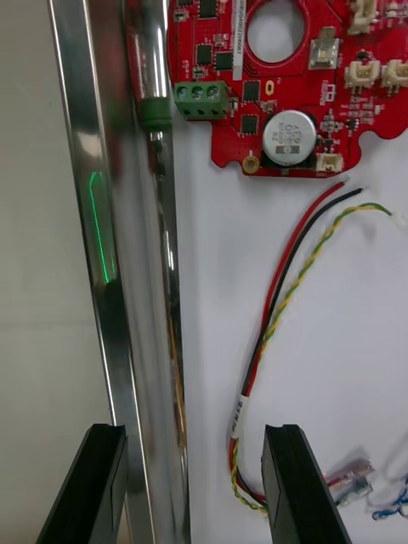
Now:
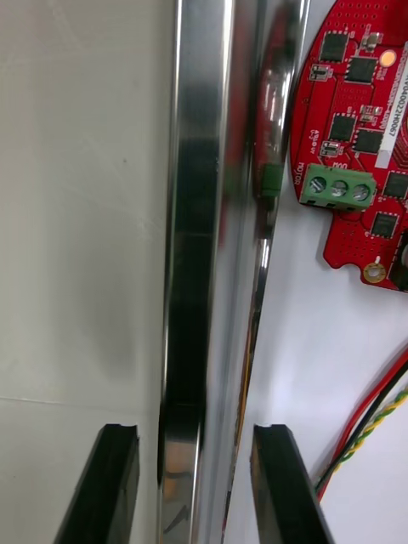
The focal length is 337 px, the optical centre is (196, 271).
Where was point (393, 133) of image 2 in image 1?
[240, 52]
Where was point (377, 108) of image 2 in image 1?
[225, 34]
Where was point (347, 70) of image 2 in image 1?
[198, 10]
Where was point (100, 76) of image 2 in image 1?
[22, 42]
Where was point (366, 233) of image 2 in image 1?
[238, 133]
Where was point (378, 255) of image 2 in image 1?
[250, 149]
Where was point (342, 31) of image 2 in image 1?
out of view
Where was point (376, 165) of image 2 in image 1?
[234, 78]
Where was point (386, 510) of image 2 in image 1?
[314, 380]
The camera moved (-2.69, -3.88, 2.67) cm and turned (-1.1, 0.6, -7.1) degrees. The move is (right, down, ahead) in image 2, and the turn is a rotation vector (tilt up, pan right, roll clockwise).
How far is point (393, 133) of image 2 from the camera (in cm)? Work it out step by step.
Same point in image 1: (240, 52)
Lens distortion: small
Without the rotation = (240, 52) rotated by (1.1, -0.6, 7.1) degrees = (264, 50)
Shift in x = 264 - 393 = -129 px
Pixels from centre = 264 - 196 = 68 px
Depth = (focal length × move right - pixels from centre × move ahead) / shift = (337 × (-2.69) - 68 × 2.67) / (-129) = (-906.53 - 181.56) / (-129) = -1088.09 / (-129) = 8.4 cm
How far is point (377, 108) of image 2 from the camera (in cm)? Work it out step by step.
Same point in image 1: (225, 34)
Lens distortion: too large to triangulate
Estimated depth ≈ 8.3 cm
